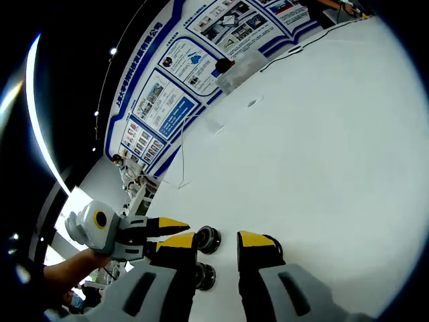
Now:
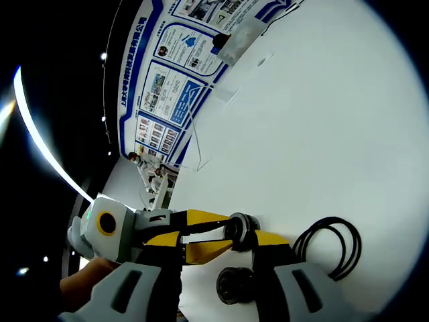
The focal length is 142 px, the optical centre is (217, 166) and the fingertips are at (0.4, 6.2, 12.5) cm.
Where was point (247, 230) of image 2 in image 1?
[212, 239]
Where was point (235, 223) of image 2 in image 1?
[204, 232]
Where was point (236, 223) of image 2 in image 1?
[205, 232]
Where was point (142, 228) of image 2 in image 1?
[124, 228]
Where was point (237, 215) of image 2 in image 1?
[206, 227]
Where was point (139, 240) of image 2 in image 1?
[122, 237]
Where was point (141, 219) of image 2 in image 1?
[124, 221]
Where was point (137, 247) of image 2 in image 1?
[119, 242]
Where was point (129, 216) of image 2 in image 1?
[116, 217]
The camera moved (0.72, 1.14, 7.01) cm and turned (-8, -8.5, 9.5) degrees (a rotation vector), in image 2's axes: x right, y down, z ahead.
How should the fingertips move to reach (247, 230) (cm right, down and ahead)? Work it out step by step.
Match in image 1: (212, 239)
Lens distortion: too large to triangulate
Depth ≈ 12.0 cm
Right of the camera ≈ 2.8 cm
Down from the camera ≈ 6.0 cm
Offset = (right, down, depth) - fingertips = (2.8, 6.0, 12.0) - (0.4, 6.2, 12.5) = (2.4, -0.2, -0.5) cm
Is that point where the fingertips would close? maybe
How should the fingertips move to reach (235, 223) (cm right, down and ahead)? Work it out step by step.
Match in image 1: (204, 232)
Lens distortion: too large to triangulate
Depth ≈ 13.4 cm
Right of the camera ≈ 1.8 cm
Down from the camera ≈ 5.7 cm
Offset = (right, down, depth) - fingertips = (1.8, 5.7, 13.4) - (0.4, 6.2, 12.5) = (1.4, -0.5, 0.9) cm
Is that point where the fingertips would close? maybe
